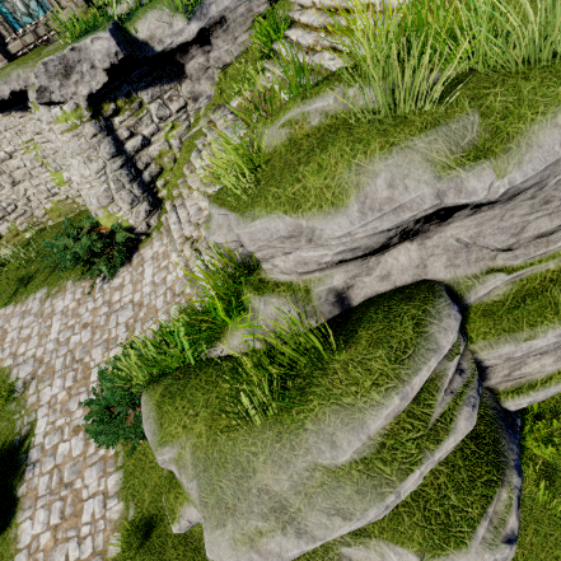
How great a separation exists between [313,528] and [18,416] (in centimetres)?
799

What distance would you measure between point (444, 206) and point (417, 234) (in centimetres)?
50

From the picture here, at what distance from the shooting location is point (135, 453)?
6.82 metres

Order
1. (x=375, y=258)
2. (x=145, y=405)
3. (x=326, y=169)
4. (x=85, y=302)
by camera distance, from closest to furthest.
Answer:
(x=326, y=169), (x=375, y=258), (x=145, y=405), (x=85, y=302)

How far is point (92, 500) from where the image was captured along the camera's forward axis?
21.6ft

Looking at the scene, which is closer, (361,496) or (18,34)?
(361,496)

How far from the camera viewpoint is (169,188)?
1126 cm

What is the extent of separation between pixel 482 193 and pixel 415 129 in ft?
2.54

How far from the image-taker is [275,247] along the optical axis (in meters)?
4.16

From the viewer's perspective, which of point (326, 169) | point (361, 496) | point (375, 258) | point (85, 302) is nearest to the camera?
point (361, 496)

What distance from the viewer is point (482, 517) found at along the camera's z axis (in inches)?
131

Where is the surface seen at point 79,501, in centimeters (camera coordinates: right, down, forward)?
(-333, 369, 667)

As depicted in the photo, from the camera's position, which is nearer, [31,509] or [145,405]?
[145,405]

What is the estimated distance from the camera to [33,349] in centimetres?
997

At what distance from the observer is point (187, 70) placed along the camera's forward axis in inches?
422

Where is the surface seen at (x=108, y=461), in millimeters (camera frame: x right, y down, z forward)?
(-2949, 3131, 6946)

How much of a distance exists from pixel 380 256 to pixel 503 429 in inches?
84.3

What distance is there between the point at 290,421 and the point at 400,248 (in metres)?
2.05

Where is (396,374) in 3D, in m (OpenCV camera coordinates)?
(0.99, 0.81, 3.41)

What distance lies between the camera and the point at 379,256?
421 cm

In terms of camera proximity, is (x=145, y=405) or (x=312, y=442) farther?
(x=145, y=405)

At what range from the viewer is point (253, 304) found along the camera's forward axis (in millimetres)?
4441

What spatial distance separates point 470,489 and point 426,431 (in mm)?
692
